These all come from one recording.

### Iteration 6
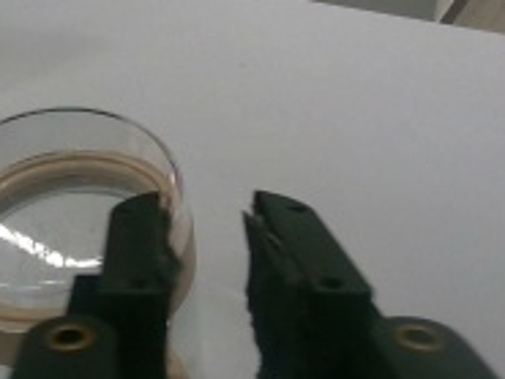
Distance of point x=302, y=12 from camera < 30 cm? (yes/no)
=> no
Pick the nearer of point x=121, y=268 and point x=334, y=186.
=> point x=121, y=268
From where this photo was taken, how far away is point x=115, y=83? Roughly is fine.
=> 43 cm
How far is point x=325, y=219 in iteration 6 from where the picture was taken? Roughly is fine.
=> 31 cm

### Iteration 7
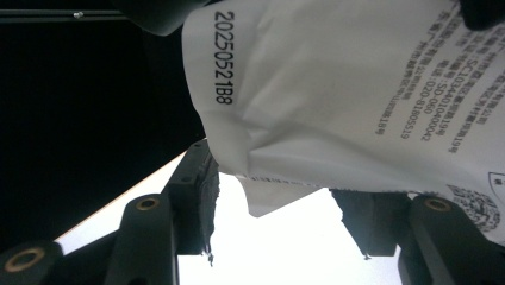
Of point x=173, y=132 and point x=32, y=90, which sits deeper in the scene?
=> point x=173, y=132
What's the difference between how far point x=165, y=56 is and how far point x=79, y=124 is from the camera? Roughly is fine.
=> 31 cm
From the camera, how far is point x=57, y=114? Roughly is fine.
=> 81 cm
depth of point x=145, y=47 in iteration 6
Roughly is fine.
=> 47 cm
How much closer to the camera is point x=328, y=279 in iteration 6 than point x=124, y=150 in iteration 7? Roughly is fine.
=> 94 cm
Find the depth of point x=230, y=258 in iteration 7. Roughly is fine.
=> 26 cm
